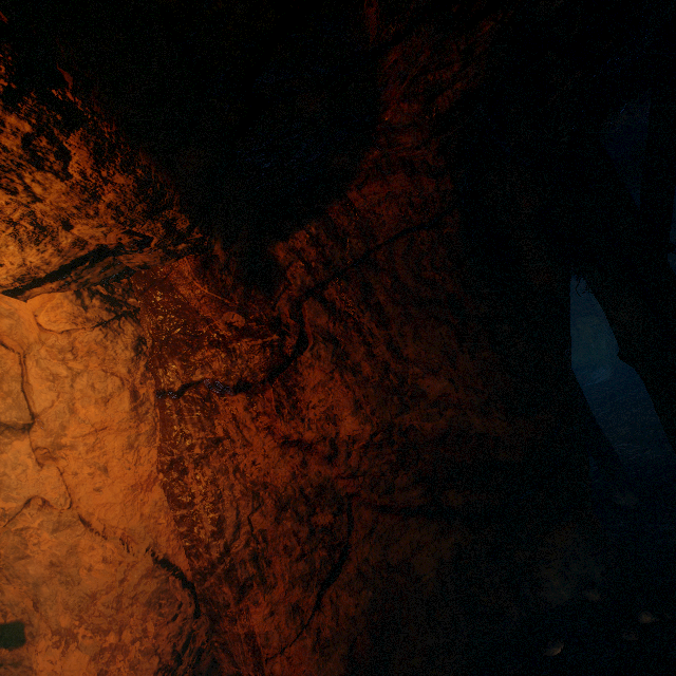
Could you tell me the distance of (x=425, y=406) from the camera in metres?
3.10

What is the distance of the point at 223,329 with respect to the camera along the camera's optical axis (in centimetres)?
296

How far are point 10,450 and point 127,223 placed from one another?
262cm

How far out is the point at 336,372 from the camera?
307 centimetres

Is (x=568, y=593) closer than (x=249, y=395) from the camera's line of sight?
No

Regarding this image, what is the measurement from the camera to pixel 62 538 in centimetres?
306

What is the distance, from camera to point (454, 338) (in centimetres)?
309

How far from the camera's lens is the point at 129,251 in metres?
2.46

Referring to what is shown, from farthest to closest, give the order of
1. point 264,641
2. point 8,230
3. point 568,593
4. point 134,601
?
point 568,593 > point 134,601 > point 264,641 > point 8,230

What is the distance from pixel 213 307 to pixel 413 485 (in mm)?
2425

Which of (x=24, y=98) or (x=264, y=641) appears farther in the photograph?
(x=264, y=641)

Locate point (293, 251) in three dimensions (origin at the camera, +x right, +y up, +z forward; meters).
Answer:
(-0.41, 0.78, 3.08)

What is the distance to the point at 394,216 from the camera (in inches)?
114

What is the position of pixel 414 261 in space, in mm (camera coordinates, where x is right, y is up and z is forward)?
(704, 704, 3109)

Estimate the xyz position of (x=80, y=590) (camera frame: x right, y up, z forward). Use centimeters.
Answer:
(-229, -225, 300)

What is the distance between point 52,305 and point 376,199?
2754 millimetres

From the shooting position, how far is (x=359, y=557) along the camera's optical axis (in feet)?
10.0

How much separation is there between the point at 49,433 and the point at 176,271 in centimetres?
194

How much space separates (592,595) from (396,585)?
78.2 inches

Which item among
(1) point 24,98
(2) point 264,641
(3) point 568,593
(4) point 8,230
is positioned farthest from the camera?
(3) point 568,593

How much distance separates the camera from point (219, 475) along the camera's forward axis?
9.73 ft

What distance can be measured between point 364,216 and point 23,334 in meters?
3.25
